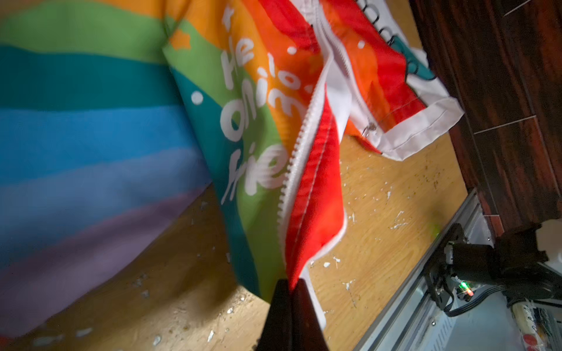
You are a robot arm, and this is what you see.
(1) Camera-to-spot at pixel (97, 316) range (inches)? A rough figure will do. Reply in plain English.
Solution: Looks like 5in.
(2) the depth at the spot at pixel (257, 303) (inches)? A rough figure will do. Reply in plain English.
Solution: 7in.
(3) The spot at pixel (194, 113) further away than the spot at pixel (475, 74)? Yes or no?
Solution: no
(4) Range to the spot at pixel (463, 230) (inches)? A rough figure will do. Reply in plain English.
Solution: 18in, roughly.
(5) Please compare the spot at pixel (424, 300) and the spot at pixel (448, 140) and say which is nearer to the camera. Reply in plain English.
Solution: The spot at pixel (424, 300) is nearer.
